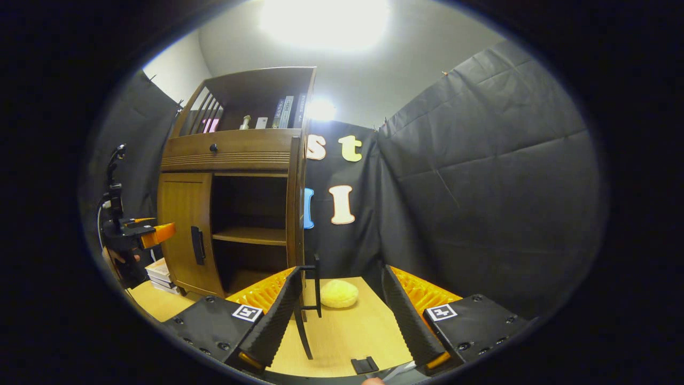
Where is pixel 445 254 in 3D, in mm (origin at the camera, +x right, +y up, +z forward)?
(434, -279, 596)

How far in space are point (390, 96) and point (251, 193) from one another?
186.2 centimetres

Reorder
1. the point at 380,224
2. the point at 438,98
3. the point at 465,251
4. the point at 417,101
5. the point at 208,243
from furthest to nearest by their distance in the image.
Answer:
the point at 380,224 → the point at 417,101 → the point at 438,98 → the point at 465,251 → the point at 208,243

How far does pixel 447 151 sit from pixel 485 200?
0.308m

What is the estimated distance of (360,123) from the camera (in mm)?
1596

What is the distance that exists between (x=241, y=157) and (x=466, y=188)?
0.778 m

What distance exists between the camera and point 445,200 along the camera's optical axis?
637 millimetres

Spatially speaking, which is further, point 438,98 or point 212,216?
point 438,98

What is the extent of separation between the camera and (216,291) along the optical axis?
15.47 inches

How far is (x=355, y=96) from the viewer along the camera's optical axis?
1.611 metres

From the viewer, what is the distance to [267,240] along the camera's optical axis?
1.523 ft

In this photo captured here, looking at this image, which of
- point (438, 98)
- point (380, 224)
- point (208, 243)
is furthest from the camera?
point (380, 224)

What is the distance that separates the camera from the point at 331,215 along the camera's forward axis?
1.269 metres

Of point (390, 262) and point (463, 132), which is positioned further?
point (390, 262)

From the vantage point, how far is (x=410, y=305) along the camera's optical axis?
0.076 meters

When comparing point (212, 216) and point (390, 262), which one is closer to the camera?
point (212, 216)

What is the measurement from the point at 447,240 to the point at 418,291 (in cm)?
65.2

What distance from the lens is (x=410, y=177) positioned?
3.008 feet

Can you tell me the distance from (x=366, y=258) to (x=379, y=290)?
323mm

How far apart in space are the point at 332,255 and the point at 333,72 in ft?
6.643

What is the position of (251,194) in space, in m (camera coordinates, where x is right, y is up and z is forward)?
(-0.474, 0.013, 0.804)

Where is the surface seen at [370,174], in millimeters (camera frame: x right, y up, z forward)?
(224, 212, 1405)

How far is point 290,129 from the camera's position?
1.608 feet
